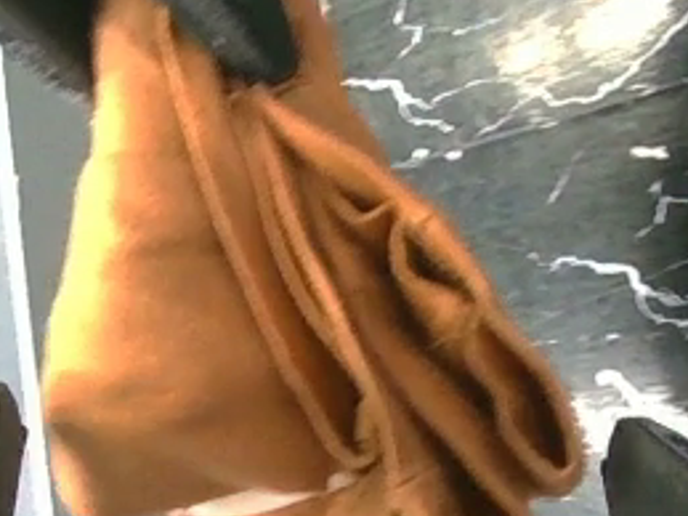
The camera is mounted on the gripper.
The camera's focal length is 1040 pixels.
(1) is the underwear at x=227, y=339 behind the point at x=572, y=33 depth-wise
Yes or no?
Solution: no
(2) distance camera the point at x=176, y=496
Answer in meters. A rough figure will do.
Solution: Depth: 0.14 meters.
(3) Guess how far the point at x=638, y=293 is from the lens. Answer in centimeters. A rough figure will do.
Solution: It's 25 centimeters away.
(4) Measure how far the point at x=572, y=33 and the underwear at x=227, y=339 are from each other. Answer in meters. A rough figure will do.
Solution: Somewhere around 0.16 meters.
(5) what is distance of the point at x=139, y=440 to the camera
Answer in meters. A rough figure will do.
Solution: 0.14 meters from the camera.
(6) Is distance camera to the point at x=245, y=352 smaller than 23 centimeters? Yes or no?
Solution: yes
